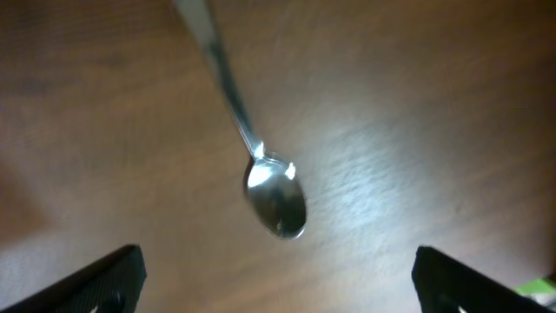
is the point at x=540, y=239 behind the point at x=473, y=23 depth-wise yes
Let me know the depth of the point at x=422, y=20. 19.6 centimetres
Estimate the distance between the camera and the point at x=78, y=260. 22.7 centimetres
What's the range from the camera to the point at x=542, y=70? 22.7 centimetres
How far apart are the point at x=100, y=119 and the point at x=542, y=70 in real space, point to point? 33.9 centimetres
Please identify which of the point at x=526, y=258 and the point at x=100, y=119 is nearest the camera. the point at x=100, y=119
